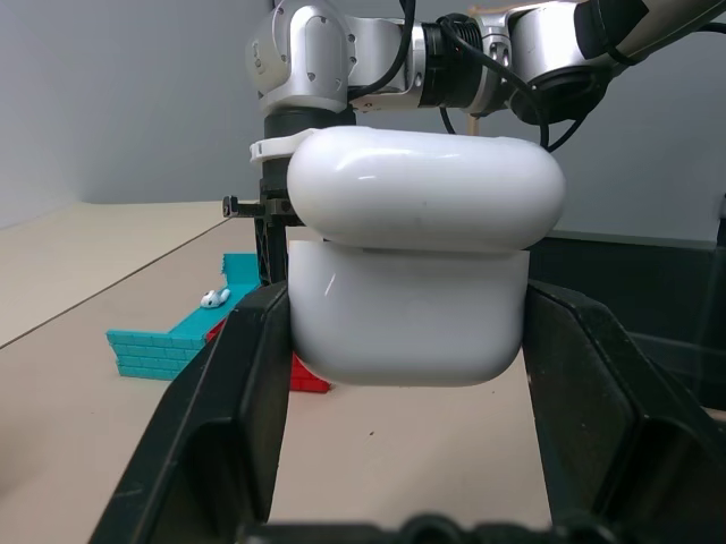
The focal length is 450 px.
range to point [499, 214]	8cm
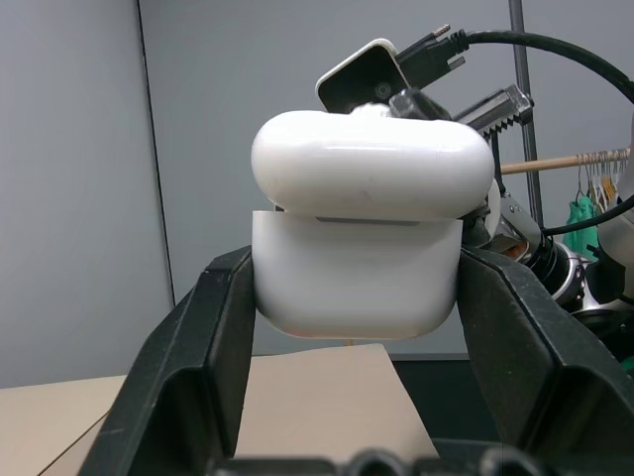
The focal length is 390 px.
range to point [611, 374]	6cm
